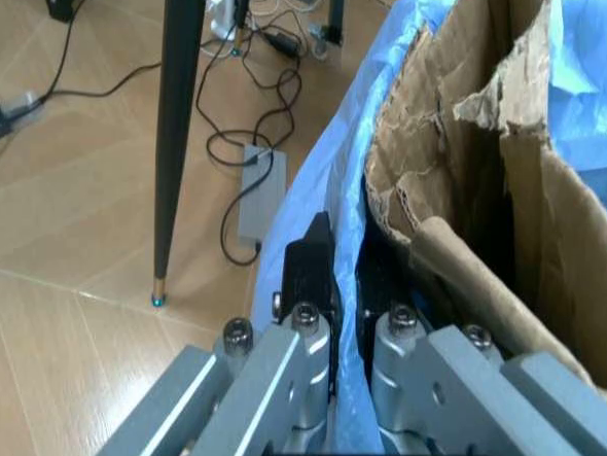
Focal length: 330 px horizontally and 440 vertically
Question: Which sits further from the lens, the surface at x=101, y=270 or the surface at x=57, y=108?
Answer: the surface at x=57, y=108

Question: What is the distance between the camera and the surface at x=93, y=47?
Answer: 1103 mm

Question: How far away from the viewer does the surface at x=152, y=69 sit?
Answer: 1132 mm

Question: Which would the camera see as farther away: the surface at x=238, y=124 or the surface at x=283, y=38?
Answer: the surface at x=283, y=38

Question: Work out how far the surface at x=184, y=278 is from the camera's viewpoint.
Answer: 871 mm

